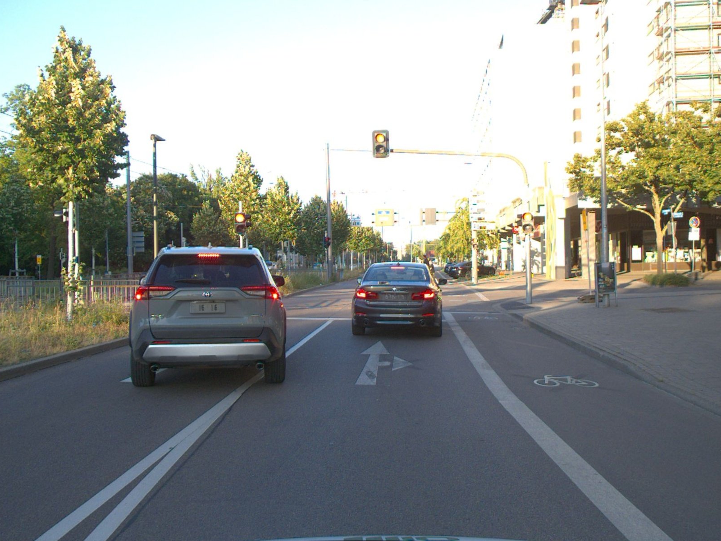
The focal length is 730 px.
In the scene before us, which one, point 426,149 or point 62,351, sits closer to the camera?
point 62,351

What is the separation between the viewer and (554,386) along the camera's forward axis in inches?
342

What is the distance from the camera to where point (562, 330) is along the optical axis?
14655 millimetres

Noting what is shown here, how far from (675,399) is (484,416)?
239cm

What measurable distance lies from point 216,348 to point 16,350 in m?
4.54

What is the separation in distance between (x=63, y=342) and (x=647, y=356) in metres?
9.09

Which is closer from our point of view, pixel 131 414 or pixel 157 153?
pixel 131 414

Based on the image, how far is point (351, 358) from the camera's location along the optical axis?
11.3 m

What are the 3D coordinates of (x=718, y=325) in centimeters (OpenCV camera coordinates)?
(677, 99, 1375)

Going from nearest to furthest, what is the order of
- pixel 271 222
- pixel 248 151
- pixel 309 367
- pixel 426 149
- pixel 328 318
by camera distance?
pixel 309 367 < pixel 328 318 < pixel 426 149 < pixel 248 151 < pixel 271 222

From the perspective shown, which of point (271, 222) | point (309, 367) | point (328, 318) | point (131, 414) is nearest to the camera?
point (131, 414)

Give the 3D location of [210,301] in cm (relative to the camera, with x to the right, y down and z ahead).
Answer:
(-166, 32, 806)

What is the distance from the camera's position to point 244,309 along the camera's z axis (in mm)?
8127

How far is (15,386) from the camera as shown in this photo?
8.71 meters

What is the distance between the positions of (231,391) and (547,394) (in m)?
3.64

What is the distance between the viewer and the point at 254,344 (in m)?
8.10

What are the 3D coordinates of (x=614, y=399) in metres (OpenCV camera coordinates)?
(2.78, 1.34, 7.97)

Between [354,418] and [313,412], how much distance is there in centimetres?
48

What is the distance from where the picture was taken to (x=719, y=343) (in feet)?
37.2

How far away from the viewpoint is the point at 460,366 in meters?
10.4

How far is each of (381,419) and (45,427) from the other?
3075 mm

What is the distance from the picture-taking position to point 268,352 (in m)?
8.19

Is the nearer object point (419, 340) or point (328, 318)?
point (419, 340)
